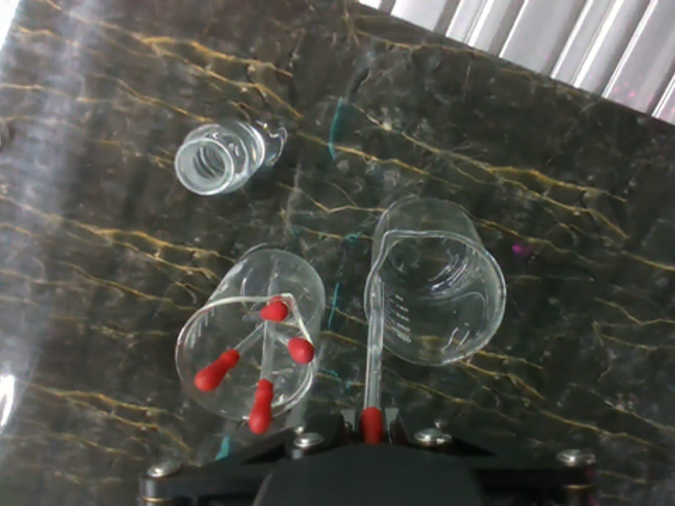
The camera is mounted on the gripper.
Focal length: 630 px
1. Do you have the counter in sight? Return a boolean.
True
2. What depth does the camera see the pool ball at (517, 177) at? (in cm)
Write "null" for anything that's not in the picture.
null
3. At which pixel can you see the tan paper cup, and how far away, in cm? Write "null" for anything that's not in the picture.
null
